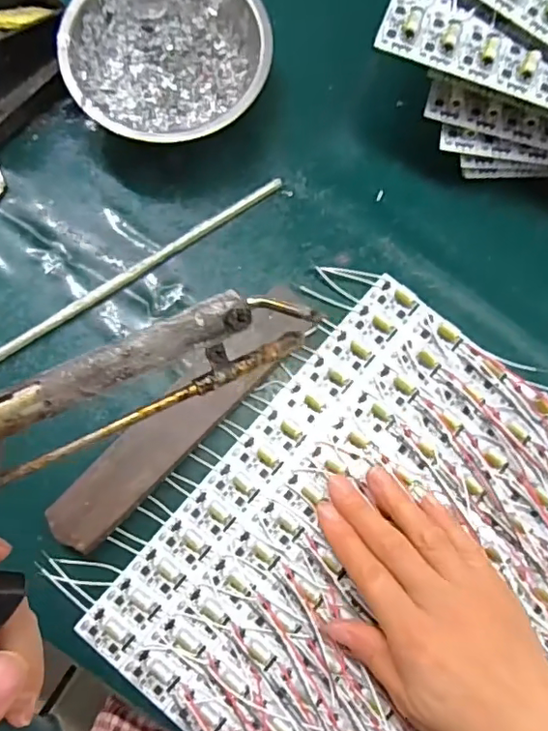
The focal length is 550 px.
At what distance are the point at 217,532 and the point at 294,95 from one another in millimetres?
299

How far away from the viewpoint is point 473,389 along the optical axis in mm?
354

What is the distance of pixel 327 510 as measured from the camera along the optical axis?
31.5 centimetres

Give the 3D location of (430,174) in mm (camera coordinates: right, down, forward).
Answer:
(101, -122, 397)

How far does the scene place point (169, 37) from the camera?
1.319ft

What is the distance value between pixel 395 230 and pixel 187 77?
0.173 meters

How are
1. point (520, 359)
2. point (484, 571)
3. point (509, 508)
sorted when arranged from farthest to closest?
point (520, 359)
point (509, 508)
point (484, 571)

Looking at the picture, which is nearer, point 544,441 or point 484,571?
point 484,571

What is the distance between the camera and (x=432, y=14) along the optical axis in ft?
1.143

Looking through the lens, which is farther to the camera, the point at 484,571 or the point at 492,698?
the point at 484,571

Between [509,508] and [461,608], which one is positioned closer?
[461,608]

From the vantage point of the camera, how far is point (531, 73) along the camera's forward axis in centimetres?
33.9

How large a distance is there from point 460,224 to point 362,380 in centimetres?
12.5

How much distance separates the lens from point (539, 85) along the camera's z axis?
342mm

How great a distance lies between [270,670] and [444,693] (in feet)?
0.308

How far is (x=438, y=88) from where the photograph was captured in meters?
0.368

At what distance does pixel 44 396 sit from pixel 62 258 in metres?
0.236

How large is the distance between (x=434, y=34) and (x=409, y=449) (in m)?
0.233

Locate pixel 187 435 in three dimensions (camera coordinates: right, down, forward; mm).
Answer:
(-52, 42, 316)

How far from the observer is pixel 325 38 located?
1.394ft

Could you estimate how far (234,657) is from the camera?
29.3 cm

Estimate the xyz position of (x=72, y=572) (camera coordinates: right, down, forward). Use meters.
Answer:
(-0.117, 0.121, 0.296)

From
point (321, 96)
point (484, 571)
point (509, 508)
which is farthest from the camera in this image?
point (321, 96)
